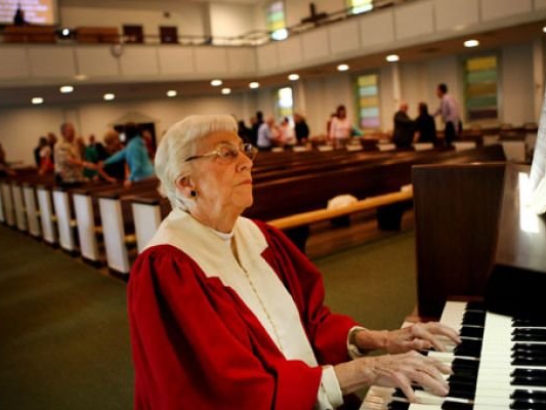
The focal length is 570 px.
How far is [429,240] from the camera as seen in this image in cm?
264

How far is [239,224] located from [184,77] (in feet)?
48.8

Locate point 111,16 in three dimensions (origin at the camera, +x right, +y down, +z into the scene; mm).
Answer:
(-5530, -6423, 19369)

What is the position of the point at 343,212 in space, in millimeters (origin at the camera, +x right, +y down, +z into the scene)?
(748, 81, 5973)

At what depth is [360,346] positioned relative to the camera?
190cm

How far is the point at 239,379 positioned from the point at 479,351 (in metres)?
0.68

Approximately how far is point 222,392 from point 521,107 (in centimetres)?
1519

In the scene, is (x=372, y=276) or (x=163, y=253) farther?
(x=372, y=276)

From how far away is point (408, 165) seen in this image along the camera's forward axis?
7206 mm

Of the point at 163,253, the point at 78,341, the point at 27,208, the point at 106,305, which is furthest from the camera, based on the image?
the point at 27,208

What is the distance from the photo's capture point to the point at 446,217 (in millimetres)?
2578

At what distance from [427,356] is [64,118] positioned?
20001 millimetres

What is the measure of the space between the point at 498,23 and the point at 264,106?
43.4ft

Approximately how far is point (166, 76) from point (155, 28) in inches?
216

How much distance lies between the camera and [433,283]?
264cm

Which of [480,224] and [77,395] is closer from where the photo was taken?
[480,224]

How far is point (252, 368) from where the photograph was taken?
4.82 feet

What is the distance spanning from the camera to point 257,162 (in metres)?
9.55

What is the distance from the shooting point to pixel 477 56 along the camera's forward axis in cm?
1537

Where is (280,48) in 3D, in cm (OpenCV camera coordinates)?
(21, -449, 1625)

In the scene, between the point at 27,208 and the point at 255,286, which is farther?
the point at 27,208

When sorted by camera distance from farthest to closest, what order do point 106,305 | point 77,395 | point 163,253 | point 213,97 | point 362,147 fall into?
point 213,97, point 362,147, point 106,305, point 77,395, point 163,253

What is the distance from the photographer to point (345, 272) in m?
5.26
